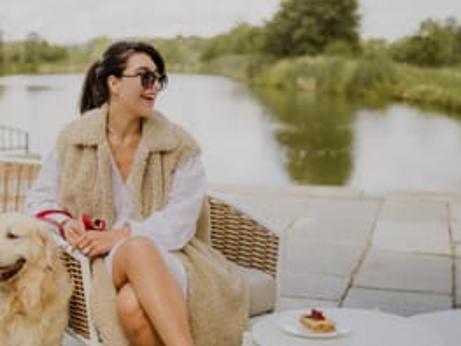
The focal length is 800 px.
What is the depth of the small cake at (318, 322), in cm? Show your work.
Edge pixels: (300, 323), (334, 323)
True span ≈ 11.1 cm
Apparent span = 334 - 300 = 34 px
Distance = focal length × true span / apparent span = 800 × 11.1 / 34 = 261.2 cm
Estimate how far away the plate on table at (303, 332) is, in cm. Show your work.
Edge pixels: (282, 321), (344, 336)
True span ≈ 20.6 cm
Apparent span = √((344 - 282)² + (336 - 321)²) = 64 px
Distance = focal length × true span / apparent span = 800 × 20.6 / 64 = 257.5 cm
